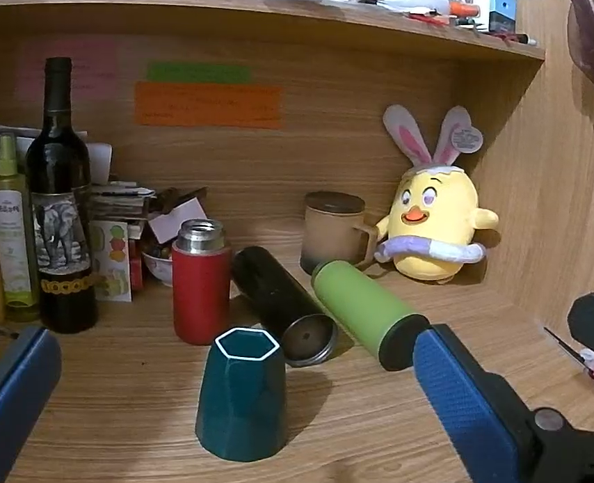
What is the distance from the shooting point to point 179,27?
1.519 feet

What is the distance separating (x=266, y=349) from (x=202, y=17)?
339 millimetres

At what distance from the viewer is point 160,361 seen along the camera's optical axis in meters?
0.408

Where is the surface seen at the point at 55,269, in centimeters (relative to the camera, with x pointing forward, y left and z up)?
(39.0, 24.7, -3.3)

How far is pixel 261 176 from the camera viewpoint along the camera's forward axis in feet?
2.109

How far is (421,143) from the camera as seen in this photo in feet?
2.197

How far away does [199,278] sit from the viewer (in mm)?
416

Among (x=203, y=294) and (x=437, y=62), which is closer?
(x=203, y=294)

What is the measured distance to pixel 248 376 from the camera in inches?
11.09

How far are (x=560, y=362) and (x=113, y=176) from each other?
64.4 cm

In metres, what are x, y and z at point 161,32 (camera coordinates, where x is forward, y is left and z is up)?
(0.503, 0.177, 0.281)

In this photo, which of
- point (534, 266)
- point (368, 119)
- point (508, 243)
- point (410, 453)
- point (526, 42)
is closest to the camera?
point (410, 453)

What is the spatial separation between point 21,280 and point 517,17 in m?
0.761

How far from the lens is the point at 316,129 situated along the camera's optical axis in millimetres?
647

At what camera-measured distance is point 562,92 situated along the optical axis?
47.0cm

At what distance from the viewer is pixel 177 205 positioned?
544 millimetres

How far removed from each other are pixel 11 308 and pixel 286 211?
42.9cm

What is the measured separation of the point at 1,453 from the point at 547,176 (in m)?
0.629

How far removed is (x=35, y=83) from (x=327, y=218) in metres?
0.462

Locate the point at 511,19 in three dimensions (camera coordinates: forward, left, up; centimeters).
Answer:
(51.7, -33.4, 31.8)

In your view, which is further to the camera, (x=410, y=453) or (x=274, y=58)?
(x=274, y=58)

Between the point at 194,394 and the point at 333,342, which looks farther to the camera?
the point at 333,342

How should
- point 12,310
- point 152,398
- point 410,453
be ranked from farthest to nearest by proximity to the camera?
1. point 12,310
2. point 152,398
3. point 410,453
